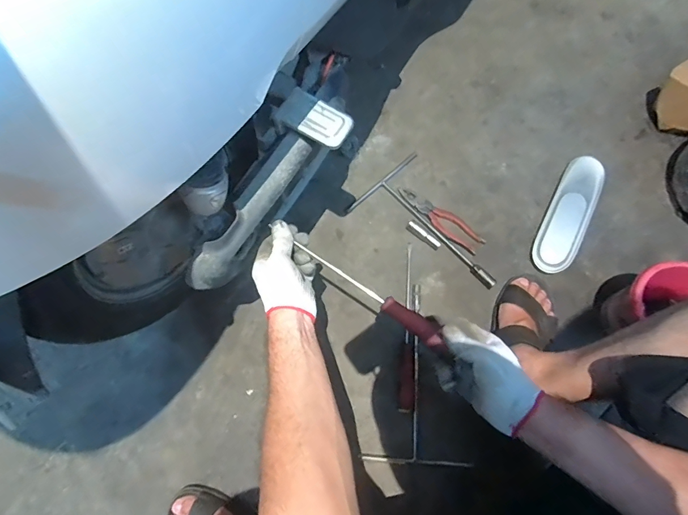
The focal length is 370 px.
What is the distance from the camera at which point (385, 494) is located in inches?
24.35

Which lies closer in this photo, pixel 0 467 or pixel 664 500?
pixel 664 500

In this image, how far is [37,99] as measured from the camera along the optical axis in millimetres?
200

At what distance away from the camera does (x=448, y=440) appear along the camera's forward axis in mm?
642

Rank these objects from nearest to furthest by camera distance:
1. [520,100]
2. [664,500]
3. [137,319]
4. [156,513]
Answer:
[664,500] → [137,319] → [156,513] → [520,100]

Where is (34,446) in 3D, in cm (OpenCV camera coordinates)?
(-54.4, 33.2, 65.5)

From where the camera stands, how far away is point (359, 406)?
0.661 meters

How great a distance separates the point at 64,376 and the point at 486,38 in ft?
3.833

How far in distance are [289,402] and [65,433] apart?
557 mm

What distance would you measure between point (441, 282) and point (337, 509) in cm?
48.3

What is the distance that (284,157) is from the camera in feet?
1.525

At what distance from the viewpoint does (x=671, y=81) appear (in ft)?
2.555

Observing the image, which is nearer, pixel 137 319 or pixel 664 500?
pixel 664 500

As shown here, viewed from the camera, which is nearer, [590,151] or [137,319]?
[137,319]

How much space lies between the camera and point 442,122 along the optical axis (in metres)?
0.828

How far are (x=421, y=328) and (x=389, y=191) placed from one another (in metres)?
0.381

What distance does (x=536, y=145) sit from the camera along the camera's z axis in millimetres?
808

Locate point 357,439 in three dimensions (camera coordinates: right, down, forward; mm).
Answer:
(24, 315, 645)

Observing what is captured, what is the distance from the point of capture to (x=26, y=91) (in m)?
0.196

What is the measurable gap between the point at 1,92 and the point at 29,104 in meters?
0.012

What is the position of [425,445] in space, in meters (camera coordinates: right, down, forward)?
(0.139, 0.323, 0.639)

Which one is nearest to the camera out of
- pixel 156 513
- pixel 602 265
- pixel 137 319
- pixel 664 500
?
pixel 664 500

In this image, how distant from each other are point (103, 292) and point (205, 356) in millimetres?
266
